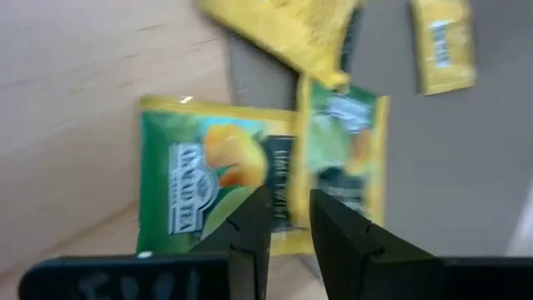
Relative to the jaws, the side-to-side position of the yellow lemon-and-lime tea packet at x=231, y=140 is 24 mm to the left.
Relative to the jaws, the side-to-side position of the yellow mango packet at x=337, y=165 is 23 mm to the right.
The remaining forward travel before the fingers are even with the yellow mango packet at x=337, y=165 is 23 mm.
